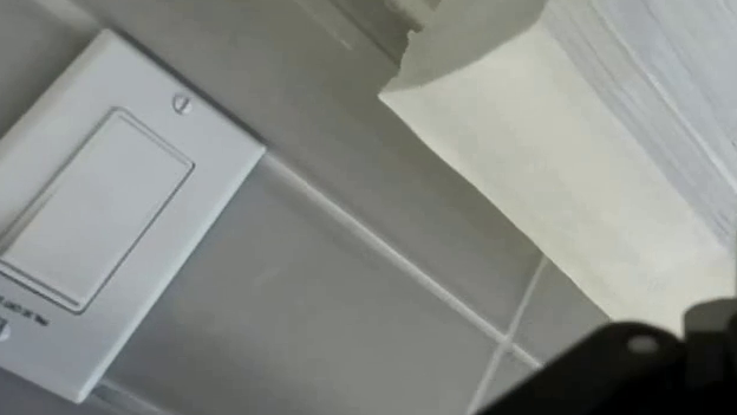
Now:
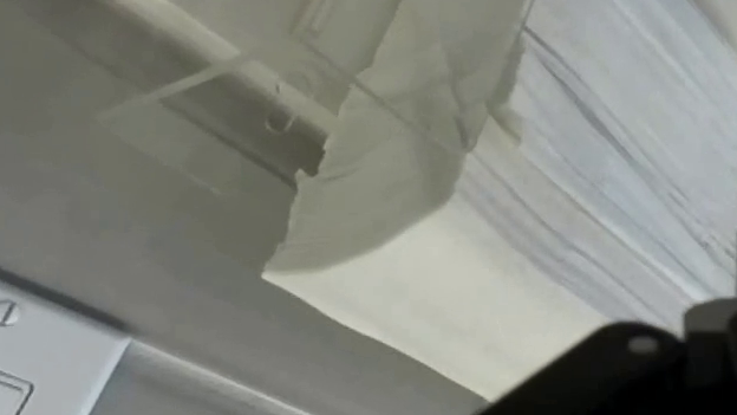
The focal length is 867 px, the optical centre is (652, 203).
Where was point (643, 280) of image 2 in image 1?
[677, 140]
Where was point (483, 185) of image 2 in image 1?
[561, 21]
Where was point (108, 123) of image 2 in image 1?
out of view
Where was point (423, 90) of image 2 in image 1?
out of view
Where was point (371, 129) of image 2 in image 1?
out of view
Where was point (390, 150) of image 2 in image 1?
[488, 3]
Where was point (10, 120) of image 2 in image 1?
out of view
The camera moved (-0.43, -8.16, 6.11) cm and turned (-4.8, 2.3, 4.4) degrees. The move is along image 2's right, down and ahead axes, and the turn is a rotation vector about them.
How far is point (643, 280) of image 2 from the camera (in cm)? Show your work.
In image 1: (677, 140)
Lens distortion: small
With the camera's turn undone = (677, 140) rotated by (4.8, -2.3, -4.4) degrees = (635, 66)
Disparity in y = 66 - 280 = -214 px
Pixels from centre = 66 - 203 = -137 px
Depth = (focal length · move down - pixels from centre · move ahead) / disparity = (867 · (-8.16) - (-137) · 6.11) / (-214) = (-7074.72 - (-837.07)) / (-214) = -6237.65 / (-214) = 29.1 cm
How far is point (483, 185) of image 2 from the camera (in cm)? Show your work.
In image 1: (561, 21)
Lens distortion: small
With the camera's turn undone = (561, 21) rotated by (4.8, -2.3, -4.4) degrees = (506, -48)
Disparity in y = -48 - 185 = -233 px
Pixels from centre = -48 - 203 = -251 px
Depth = (focal length · move down - pixels from centre · move ahead) / disparity = (867 · (-8.16) - (-251) · 6.11) / (-233) = (-7074.72 - (-1533.61)) / (-233) = -5541.11 / (-233) = 23.8 cm
